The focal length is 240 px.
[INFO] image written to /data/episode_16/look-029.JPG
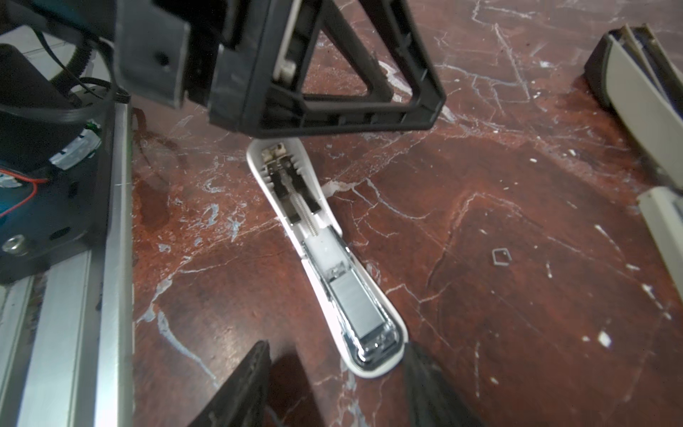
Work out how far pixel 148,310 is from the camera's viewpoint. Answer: 12.0 centimetres
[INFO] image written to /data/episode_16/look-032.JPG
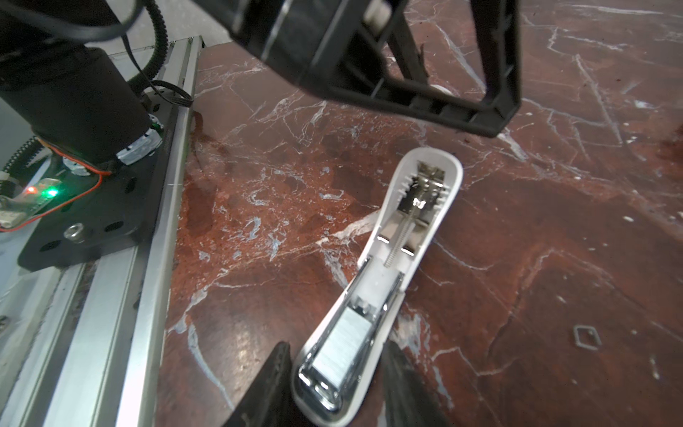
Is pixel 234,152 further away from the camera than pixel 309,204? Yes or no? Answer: yes
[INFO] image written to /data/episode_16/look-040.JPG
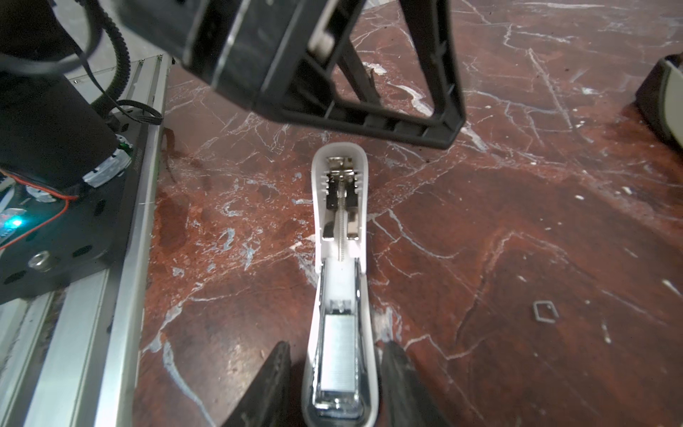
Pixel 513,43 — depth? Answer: 26.6 centimetres
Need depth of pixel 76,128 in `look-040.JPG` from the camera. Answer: 16.1 centimetres
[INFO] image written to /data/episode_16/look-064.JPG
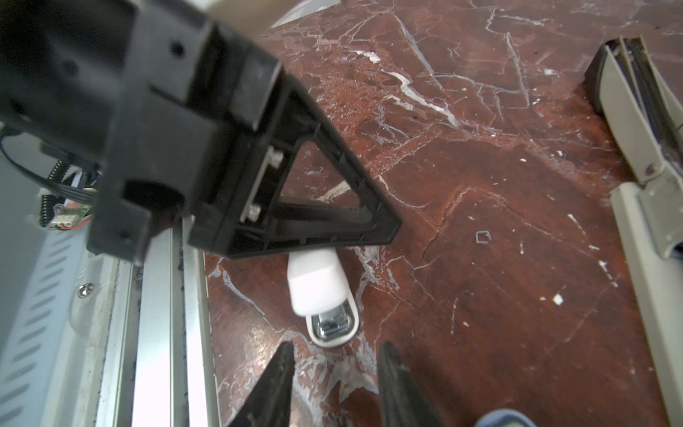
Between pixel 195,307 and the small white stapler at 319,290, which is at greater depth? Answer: pixel 195,307
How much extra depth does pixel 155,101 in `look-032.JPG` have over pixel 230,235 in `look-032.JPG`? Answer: 9.9 centimetres
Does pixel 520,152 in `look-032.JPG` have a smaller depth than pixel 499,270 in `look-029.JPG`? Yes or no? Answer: no
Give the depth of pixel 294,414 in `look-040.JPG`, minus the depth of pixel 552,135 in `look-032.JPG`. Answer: -7.9 centimetres
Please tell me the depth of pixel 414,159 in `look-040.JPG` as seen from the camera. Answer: 17.0 centimetres
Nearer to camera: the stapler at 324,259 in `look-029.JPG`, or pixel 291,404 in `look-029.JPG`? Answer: pixel 291,404 in `look-029.JPG`
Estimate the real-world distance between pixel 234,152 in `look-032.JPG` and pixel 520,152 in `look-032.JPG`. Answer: 21.2 centimetres
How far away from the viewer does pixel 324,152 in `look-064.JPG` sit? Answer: 9.1 centimetres
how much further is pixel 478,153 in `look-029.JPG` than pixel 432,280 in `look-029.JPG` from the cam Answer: 4.4 centimetres
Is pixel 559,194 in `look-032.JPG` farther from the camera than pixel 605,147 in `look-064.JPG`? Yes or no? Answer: no
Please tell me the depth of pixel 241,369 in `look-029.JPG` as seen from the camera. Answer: 7.7 centimetres
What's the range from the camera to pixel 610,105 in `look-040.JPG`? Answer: 18.0 centimetres
